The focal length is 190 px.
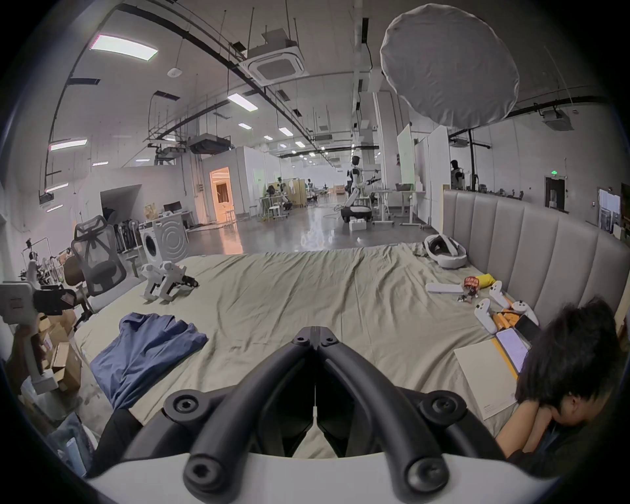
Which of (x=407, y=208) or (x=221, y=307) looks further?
(x=407, y=208)

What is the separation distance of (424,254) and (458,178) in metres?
4.60

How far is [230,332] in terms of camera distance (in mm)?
504

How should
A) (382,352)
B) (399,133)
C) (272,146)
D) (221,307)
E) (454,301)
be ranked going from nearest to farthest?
(382,352)
(454,301)
(221,307)
(399,133)
(272,146)

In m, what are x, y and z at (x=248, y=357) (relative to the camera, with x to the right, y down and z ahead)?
(-0.172, 0.272, 0.416)

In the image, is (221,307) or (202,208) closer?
(221,307)

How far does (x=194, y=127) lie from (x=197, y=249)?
578.3 centimetres

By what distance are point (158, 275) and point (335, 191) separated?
677.5 cm

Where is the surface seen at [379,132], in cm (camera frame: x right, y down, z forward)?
(209.6, -390.8, 502.9)

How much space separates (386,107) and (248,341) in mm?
6875

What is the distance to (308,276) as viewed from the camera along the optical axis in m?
0.83

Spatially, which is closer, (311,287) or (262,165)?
(311,287)

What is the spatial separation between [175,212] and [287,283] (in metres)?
7.65

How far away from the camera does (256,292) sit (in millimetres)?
731

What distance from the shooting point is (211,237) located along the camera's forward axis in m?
4.74

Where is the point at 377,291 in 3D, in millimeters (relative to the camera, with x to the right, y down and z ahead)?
(229, 143, 658)

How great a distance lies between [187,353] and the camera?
1.315 feet

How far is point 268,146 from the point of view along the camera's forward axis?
7203 mm

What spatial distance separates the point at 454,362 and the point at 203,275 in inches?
46.08

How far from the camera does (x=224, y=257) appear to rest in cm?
121.0

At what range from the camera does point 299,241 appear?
341.1 centimetres

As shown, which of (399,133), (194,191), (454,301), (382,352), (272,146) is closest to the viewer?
(382,352)

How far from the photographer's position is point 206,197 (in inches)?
273.05
